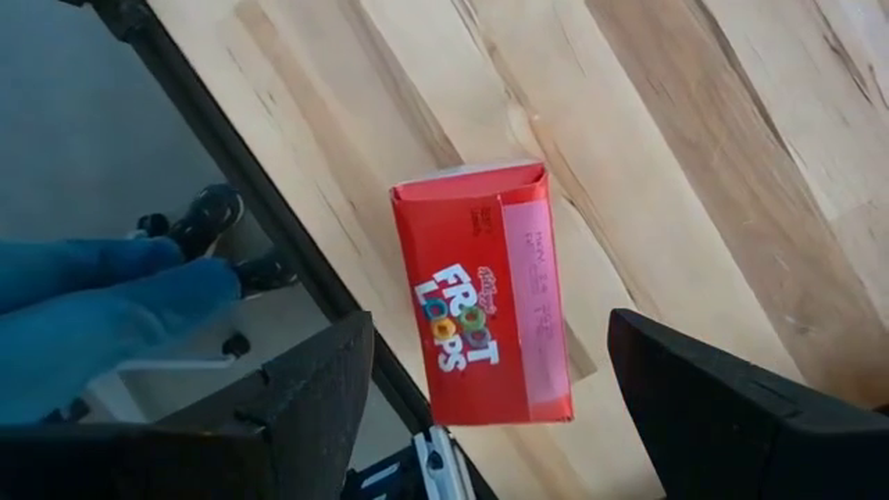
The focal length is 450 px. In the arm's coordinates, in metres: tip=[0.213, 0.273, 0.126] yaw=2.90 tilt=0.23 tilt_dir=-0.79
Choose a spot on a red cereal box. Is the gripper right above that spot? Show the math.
Red cereal box: at (478, 300)
Going straight down, the gripper lands at: (501, 312)
Offset right in the picture: about -0.007 m
Offset up in the picture: about 0.002 m
Picture right, in the arm's axes = (cos(yaw), sin(yaw)) = (cos(2.90), sin(2.90)) = (-0.971, 0.239)
Picture up, in the arm's axes = (-sin(yaw), cos(yaw)) = (-0.239, -0.971)
Move = offset right * picture right + offset up * picture up = -0.007 * (-0.971, 0.239) + 0.002 * (-0.239, -0.971) = (0.006, -0.004) m
New position = tip + move = (0.213, 0.273) + (0.006, -0.004) = (0.219, 0.269) m
Length of the move = sqrt(0.006^2 + (-0.004)^2) = 0.007 m
Lined up (within 0.02 m)? 0.007 < 0.02, so yes
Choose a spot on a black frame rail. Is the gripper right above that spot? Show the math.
Black frame rail: at (250, 181)
Going straight down, the gripper lands at: (501, 312)
Offset right in the picture: about -0.154 m
Offset up in the picture: about 0.021 m
Picture right, in the arm's axes = (cos(yaw), sin(yaw)) = (cos(2.90), sin(2.90)) = (-0.971, 0.239)
Picture up, in the arm's axes = (-sin(yaw), cos(yaw)) = (-0.239, -0.971)
Move = offset right * picture right + offset up * picture up = -0.154 * (-0.971, 0.239) + 0.021 * (-0.239, -0.971) = (0.145, -0.057) m
New position = tip + move = (0.213, 0.273) + (0.145, -0.057) = (0.358, 0.216) m
Length of the move = sqrt(0.145^2 + (-0.057)^2) = 0.156 m
Lined up (within 0.02 m)? 0.156 >= 0.02, so no
